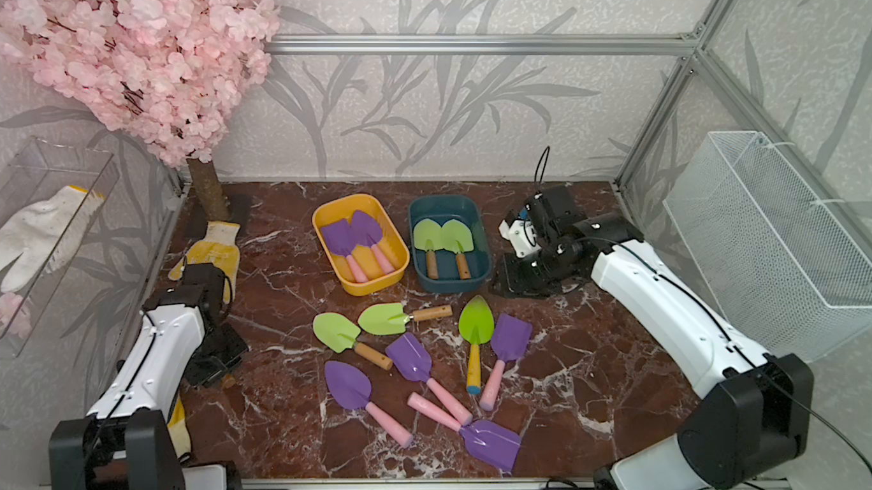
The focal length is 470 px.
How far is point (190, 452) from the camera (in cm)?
80.7
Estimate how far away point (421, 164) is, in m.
1.242
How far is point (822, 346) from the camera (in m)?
0.673
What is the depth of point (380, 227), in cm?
111.4
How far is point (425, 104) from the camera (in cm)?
110.8
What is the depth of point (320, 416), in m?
0.851
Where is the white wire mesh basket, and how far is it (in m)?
(785, 272), 0.637 m
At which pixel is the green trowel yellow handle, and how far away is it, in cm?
(475, 322), 97.1 cm
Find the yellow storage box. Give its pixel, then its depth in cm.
(359, 245), 109.1 cm
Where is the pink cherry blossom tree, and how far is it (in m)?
(166, 32), 0.686 m
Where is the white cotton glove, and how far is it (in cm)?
(47, 234), 70.8 cm
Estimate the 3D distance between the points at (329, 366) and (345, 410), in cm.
8.6
